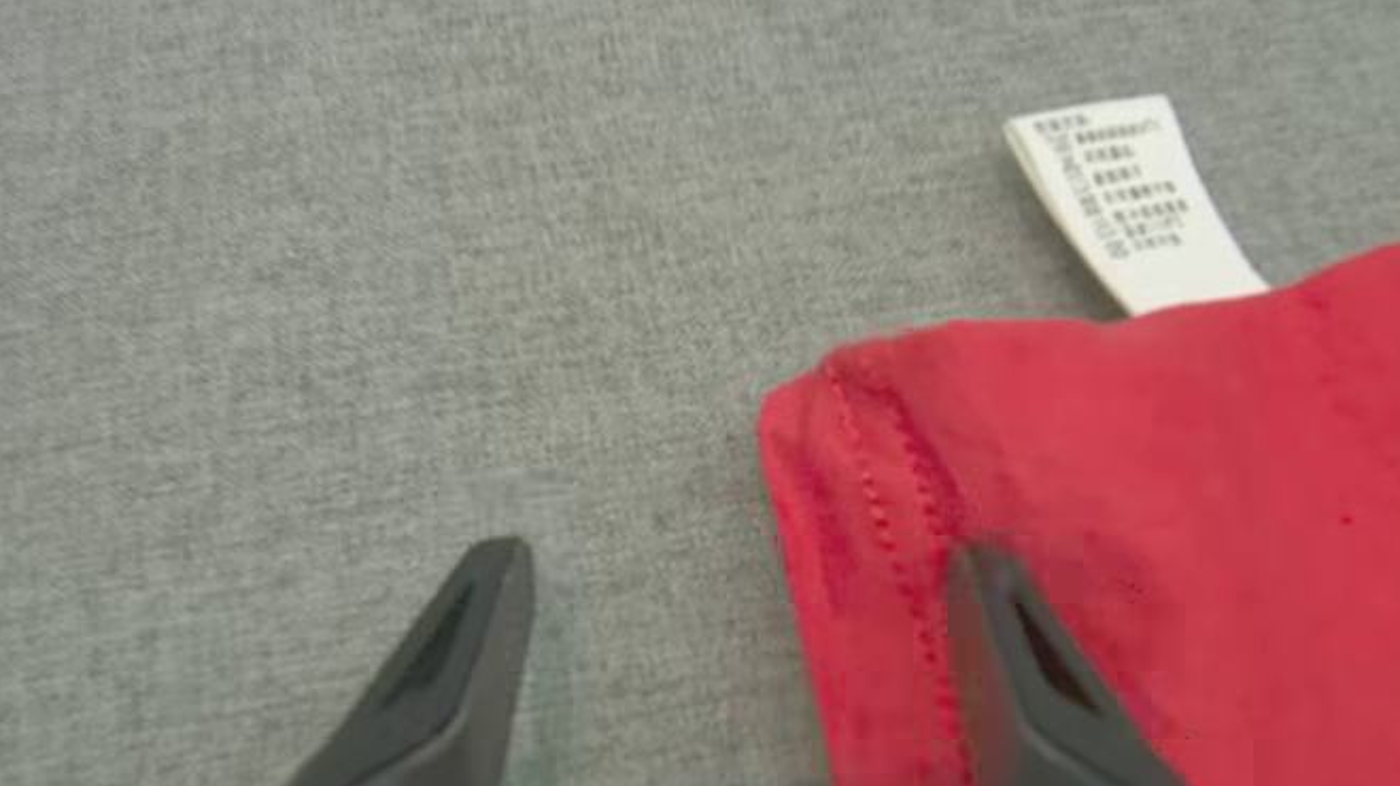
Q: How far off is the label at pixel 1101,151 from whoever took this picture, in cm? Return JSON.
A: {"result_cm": 13.4}
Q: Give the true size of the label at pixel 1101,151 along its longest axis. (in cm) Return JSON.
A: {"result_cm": 3.0}
